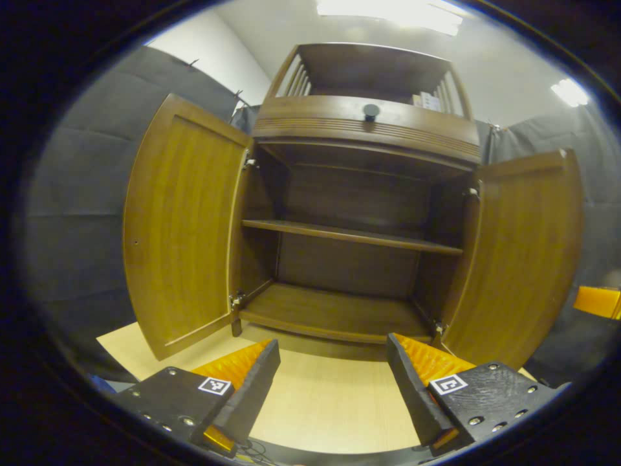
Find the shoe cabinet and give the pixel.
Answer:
[360,130]

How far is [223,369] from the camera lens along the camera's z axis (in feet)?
0.262

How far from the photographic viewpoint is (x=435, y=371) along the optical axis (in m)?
0.068

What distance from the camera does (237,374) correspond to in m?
0.079

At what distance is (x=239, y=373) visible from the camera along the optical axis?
0.080 m
